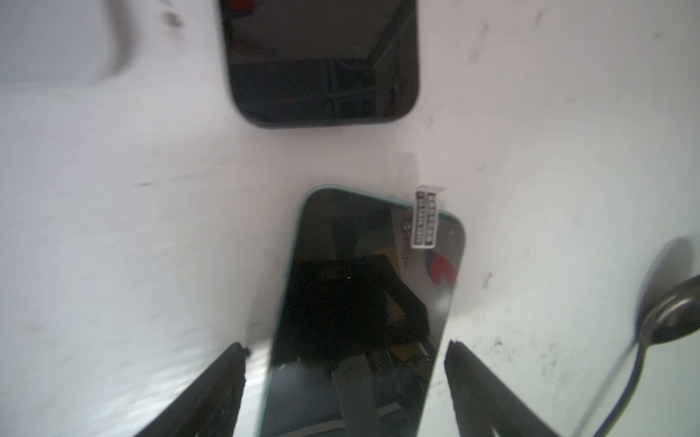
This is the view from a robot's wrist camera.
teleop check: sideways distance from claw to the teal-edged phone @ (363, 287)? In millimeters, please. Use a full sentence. The left/right gap between the gripper fingers and the teal-edged phone @ (363, 287) measures 7 millimetres right.
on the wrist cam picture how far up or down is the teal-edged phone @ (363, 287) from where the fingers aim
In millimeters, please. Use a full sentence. In the gripper's frame, the teal-edged phone @ (363, 287) sits relative to its pointing line, up or down, at 17 millimetres up.
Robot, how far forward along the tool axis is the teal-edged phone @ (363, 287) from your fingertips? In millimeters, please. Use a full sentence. Along where the gripper points, the separation between its tips and the teal-edged phone @ (363, 287) is 16 millimetres.
